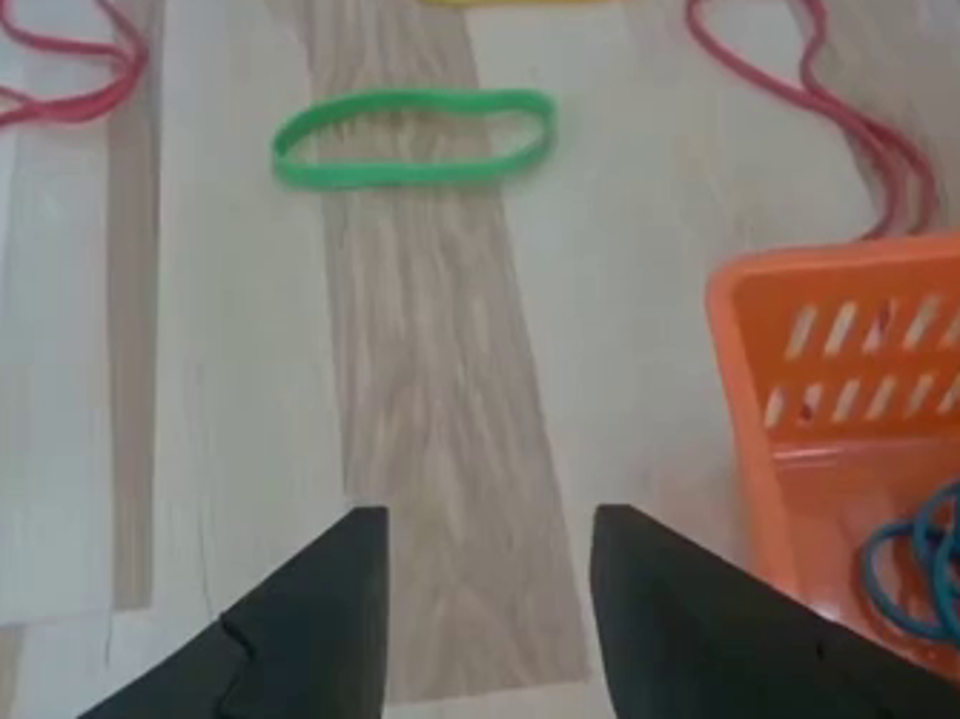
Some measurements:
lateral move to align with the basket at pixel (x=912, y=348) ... Right 8.4cm
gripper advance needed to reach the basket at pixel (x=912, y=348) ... 6.8cm
